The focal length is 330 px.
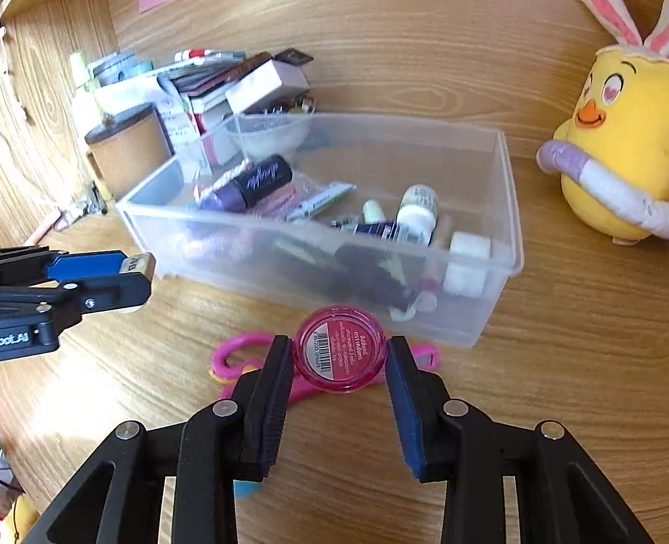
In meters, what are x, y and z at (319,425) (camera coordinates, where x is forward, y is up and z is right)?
(0.160, -0.081, -0.008)

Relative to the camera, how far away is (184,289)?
24.3 centimetres

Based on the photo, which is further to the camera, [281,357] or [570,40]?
[570,40]

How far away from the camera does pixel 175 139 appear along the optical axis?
0.350 metres

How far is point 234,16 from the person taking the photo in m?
0.317

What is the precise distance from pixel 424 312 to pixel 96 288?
170mm

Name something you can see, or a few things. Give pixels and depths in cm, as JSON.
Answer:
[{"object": "eraser", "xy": [140, 265], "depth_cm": 17.3}, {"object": "bin", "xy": [492, 296], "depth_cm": 14.2}, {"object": "pink scissors", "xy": [237, 354], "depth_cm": 19.6}, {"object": "small round pink jar", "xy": [341, 358], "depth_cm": 11.7}]

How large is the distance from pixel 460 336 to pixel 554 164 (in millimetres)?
166

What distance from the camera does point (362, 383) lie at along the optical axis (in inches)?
4.47

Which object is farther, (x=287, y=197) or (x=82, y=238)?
(x=82, y=238)

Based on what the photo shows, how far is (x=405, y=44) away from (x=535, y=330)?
1.017 ft

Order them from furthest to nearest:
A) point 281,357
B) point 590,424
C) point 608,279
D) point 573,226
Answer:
point 573,226
point 608,279
point 590,424
point 281,357

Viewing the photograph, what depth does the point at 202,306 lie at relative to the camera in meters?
0.229

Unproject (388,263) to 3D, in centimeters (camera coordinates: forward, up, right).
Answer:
(15.0, 0.4, 2.5)

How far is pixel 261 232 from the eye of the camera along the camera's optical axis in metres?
0.165

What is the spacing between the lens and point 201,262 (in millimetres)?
218

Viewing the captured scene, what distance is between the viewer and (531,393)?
15.2 centimetres

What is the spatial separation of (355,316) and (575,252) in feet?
0.710
